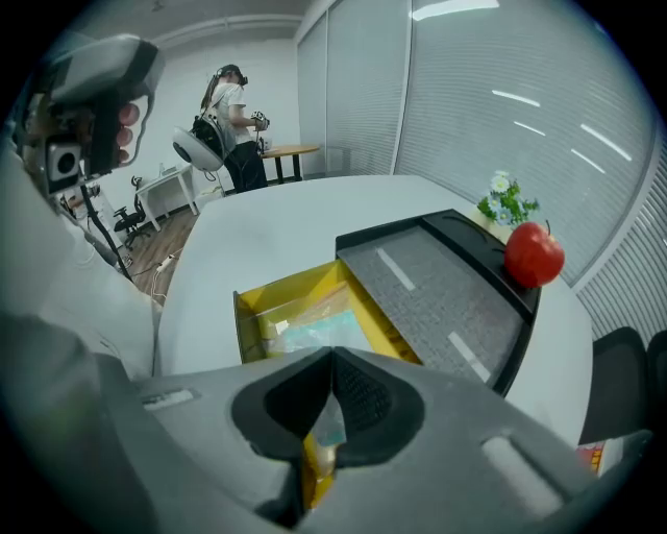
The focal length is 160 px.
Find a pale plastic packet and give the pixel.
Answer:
[312, 332]

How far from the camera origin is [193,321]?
6.57 inches

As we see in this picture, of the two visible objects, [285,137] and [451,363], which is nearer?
[451,363]

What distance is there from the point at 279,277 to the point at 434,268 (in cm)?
20.6

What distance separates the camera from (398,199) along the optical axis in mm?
451

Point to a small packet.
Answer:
[321, 445]

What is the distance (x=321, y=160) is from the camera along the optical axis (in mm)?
1799

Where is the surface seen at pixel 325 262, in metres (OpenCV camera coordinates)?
(-0.015, -0.009, 0.250)

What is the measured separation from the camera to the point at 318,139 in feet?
5.467

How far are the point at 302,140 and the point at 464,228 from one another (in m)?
2.880

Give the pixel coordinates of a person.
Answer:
(231,121)

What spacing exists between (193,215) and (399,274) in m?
3.145

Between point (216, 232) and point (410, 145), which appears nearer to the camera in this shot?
point (216, 232)

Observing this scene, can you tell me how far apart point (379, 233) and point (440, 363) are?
0.503 feet

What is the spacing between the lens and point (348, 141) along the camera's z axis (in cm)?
119.2

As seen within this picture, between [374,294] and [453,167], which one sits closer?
[374,294]

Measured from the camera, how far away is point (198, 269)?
23.1 cm

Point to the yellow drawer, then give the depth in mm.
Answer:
(274,304), 183 mm

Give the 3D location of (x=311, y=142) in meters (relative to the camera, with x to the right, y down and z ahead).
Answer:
(-0.346, -1.801, 1.887)

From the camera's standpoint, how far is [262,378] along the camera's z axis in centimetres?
5.7

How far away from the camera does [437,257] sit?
176 mm
